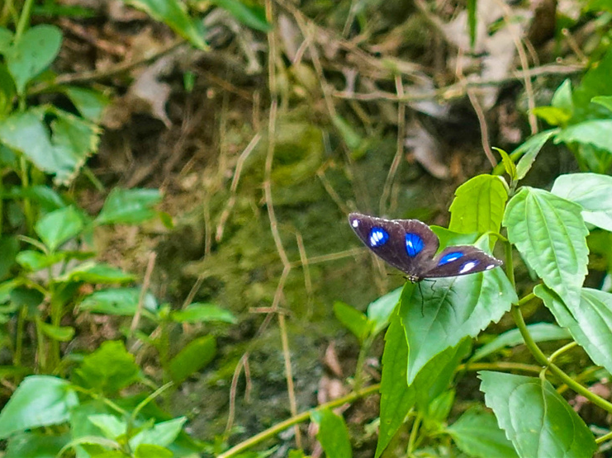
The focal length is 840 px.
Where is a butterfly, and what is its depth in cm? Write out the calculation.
Location: (417, 249)
Opposite edges: (348, 222), (500, 265)
Size in the image = √((500 - 348)² + (265 - 222)²) = 158 px
Actual size ≈ 6.3 cm
Distance from the camera = focal length × actual size / size in the image = 840 × 6.3 / 158 = 33.5 cm
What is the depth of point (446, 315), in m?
0.337
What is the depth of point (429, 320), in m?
0.336
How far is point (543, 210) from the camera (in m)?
0.347
